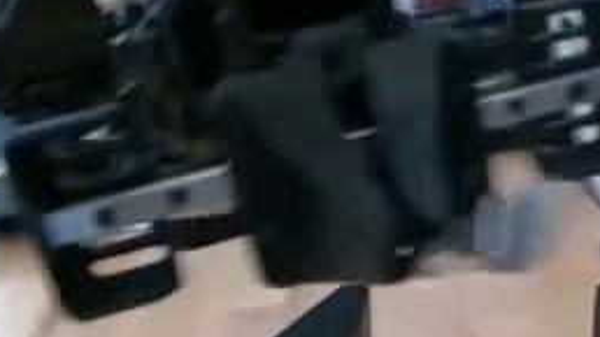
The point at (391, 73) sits 19.2 cm from the camera.
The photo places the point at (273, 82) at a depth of 19.4 cm.
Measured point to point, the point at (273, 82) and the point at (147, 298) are 8.1 cm apart.
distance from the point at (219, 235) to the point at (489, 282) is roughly 21.9 cm
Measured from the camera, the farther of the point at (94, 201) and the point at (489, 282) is the point at (489, 282).
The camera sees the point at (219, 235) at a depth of 21.9 cm.
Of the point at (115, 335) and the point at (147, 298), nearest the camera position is the point at (147, 298).
